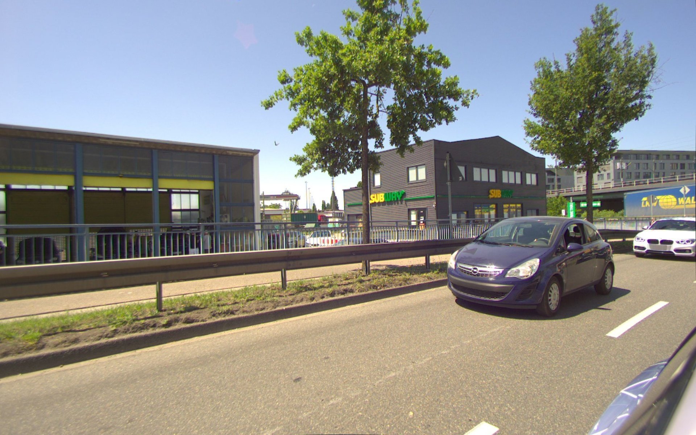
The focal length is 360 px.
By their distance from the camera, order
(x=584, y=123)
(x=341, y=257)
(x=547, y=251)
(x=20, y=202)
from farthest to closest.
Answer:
(x=20, y=202)
(x=584, y=123)
(x=341, y=257)
(x=547, y=251)

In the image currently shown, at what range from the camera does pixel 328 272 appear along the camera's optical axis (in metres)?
8.86

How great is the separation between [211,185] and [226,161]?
5.31 ft

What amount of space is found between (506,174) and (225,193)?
2360cm

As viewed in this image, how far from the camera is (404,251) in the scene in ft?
25.2

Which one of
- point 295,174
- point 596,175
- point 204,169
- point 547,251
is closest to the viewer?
point 547,251

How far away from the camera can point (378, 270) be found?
8.44 m

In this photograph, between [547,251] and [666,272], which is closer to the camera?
[547,251]

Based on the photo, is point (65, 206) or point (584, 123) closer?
point (584, 123)

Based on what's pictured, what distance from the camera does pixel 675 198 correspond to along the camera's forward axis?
33225 millimetres

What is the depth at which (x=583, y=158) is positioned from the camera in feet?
51.2

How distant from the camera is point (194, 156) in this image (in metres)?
19.6

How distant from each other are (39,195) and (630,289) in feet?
99.3

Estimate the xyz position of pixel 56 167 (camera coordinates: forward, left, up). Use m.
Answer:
(15.98, 12.72, 1.95)

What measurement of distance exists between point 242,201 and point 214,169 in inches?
93.8

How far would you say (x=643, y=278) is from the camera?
8.55m

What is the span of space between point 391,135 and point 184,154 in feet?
46.1

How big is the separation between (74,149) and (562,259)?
62.8 feet

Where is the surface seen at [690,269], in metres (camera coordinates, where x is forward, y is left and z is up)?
(9.72, -9.38, -1.47)

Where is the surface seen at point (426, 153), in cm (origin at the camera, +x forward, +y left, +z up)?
(2607, -600, 418)

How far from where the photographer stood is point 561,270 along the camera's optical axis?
552cm

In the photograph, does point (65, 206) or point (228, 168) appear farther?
point (65, 206)

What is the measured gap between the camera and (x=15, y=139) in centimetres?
1499
